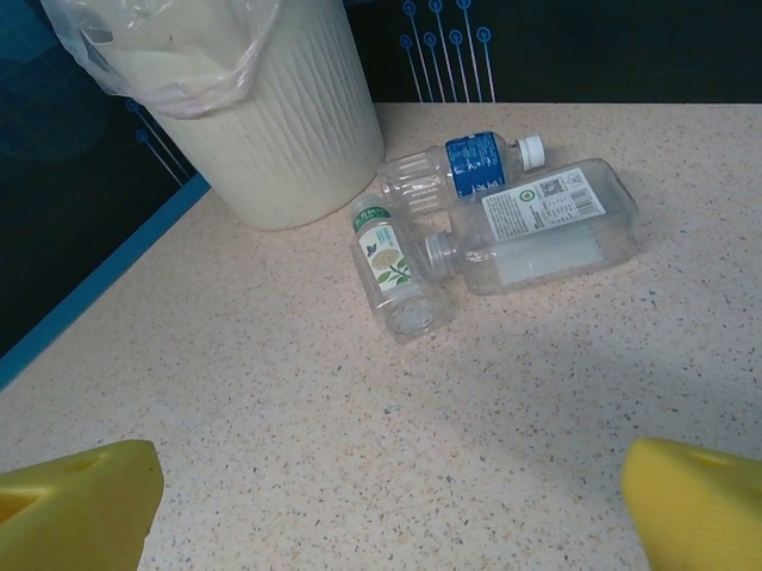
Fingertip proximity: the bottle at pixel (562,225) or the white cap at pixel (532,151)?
the bottle
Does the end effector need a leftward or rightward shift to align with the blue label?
right
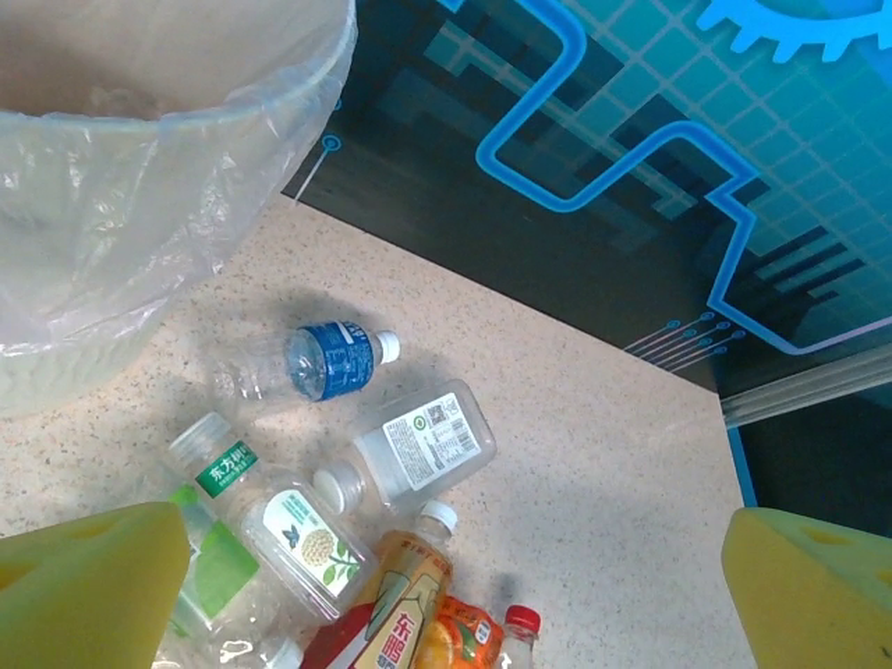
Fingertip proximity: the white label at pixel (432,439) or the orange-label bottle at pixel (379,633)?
the orange-label bottle
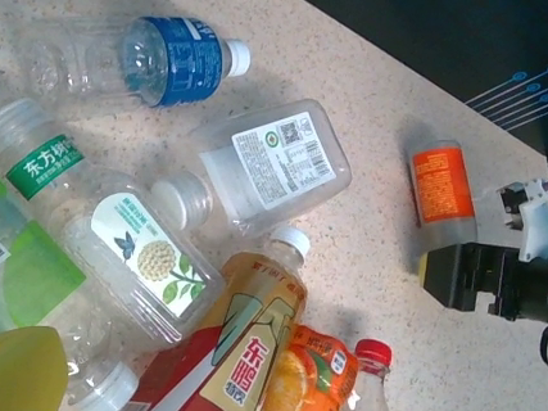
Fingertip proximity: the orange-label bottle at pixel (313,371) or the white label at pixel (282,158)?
the orange-label bottle
